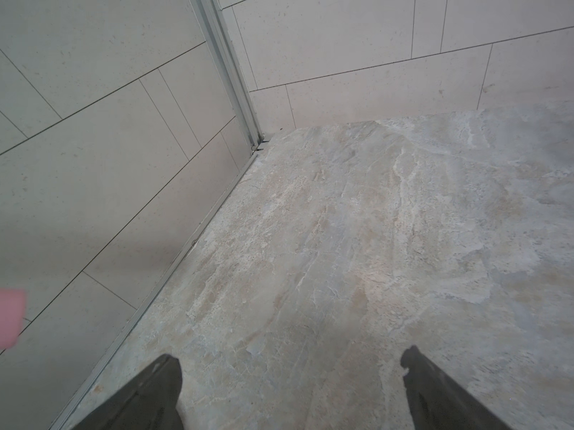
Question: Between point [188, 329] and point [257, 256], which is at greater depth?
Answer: point [257, 256]

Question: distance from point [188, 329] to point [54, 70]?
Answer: 10.8 inches

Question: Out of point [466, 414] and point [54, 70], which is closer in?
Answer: point [466, 414]

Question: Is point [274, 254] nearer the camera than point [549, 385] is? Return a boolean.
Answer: false

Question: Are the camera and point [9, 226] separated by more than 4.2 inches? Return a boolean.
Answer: true

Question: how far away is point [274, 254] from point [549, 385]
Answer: 8.5 inches

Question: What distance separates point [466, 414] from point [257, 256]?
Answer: 8.9 inches

